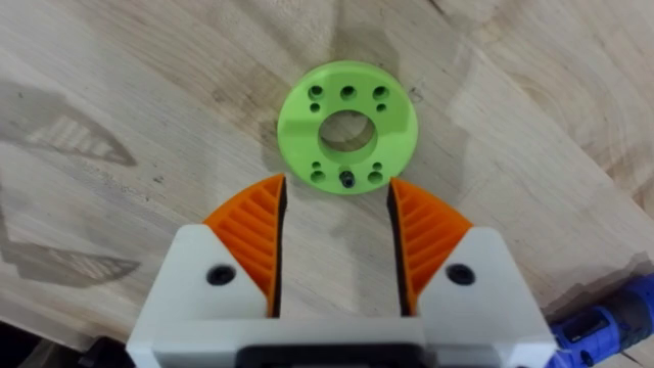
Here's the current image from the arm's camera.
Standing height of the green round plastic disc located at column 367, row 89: 0.021 meters
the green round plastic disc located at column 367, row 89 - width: 0.086 meters
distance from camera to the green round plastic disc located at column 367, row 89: 0.217 meters
